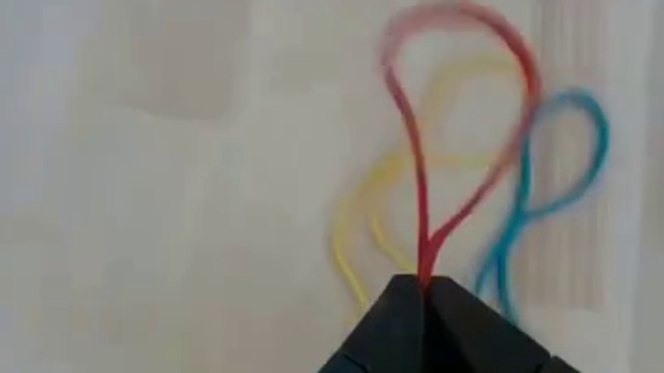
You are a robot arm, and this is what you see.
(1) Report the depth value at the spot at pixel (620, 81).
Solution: 20.6cm
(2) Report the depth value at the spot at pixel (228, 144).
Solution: 18.6cm
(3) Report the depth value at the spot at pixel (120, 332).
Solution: 17.5cm
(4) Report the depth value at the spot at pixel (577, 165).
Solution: 20.0cm
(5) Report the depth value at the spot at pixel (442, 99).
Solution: 19.7cm
